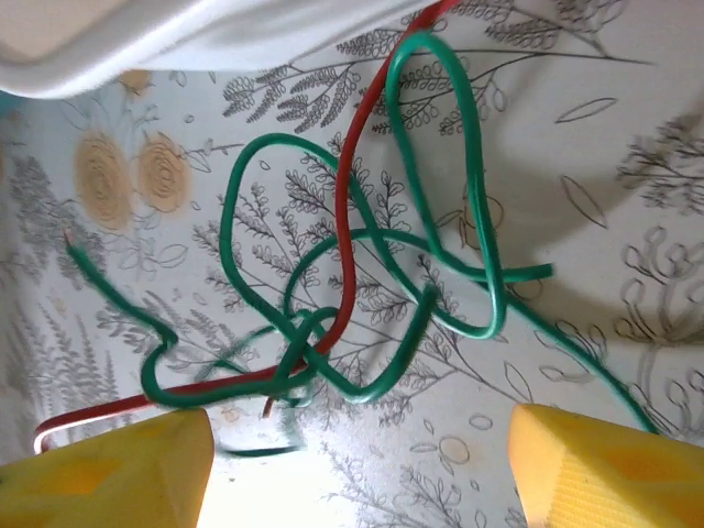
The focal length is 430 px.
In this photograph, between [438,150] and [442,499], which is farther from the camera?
[442,499]

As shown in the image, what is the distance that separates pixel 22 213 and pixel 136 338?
0.10 metres

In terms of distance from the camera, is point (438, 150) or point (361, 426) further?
point (361, 426)

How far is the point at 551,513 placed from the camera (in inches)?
2.97

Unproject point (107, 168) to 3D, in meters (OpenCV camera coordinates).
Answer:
(-0.103, -0.040, 0.177)

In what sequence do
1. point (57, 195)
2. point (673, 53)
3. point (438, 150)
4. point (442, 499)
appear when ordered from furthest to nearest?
point (57, 195), point (442, 499), point (438, 150), point (673, 53)

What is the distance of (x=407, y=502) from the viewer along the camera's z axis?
0.14 metres

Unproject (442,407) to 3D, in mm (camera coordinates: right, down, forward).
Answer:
(25, 41, 123)

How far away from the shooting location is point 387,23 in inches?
4.06

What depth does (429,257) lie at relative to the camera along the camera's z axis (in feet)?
0.37

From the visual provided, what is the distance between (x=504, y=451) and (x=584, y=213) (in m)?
0.07

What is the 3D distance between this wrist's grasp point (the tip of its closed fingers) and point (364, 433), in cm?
5.2

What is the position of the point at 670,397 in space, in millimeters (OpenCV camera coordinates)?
(68, 29, 92)

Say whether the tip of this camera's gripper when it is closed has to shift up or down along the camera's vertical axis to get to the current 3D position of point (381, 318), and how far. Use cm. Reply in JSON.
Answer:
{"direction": "up", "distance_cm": 2.0}

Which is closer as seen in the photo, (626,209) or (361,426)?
(626,209)

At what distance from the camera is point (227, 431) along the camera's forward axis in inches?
7.10

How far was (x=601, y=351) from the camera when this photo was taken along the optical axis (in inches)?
3.82

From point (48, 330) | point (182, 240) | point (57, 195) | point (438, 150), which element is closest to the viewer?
point (438, 150)

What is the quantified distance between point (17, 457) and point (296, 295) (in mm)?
347

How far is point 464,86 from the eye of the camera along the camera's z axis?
97 millimetres

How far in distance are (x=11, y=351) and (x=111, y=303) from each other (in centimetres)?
14.9

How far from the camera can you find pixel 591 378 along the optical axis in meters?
0.10

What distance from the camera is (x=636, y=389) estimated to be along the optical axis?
0.10m

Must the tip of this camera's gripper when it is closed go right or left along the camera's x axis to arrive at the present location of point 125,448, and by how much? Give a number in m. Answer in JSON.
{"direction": "left", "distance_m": 0.040}

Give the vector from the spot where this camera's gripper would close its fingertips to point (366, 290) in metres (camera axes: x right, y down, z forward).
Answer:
(0.002, -0.028, 0.033)

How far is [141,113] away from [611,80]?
0.494 ft

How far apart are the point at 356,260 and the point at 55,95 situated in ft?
0.26
